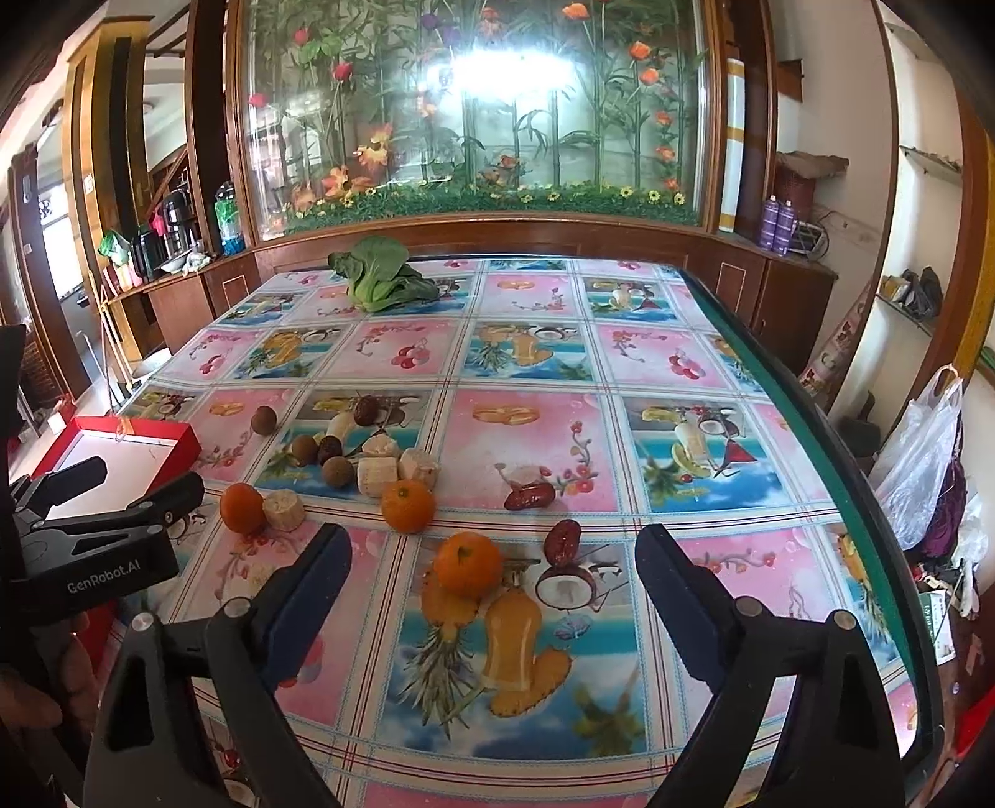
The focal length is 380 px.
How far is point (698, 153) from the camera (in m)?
1.002
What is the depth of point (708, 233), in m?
1.121
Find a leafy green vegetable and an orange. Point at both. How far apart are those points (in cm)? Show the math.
Leafy green vegetable: at (381, 279), depth ~ 45.5 cm
Orange: at (405, 503), depth ~ 20.9 cm
Offset in the image plane ~ 24.7 cm
Depth offset = 45.5 - 20.9 = 24.6 cm
Distance = sqrt(offset in the image plane**2 + depth offset**2) = sqrt(24.7**2 + 24.6**2) = 34.9 cm
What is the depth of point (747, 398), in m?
0.320
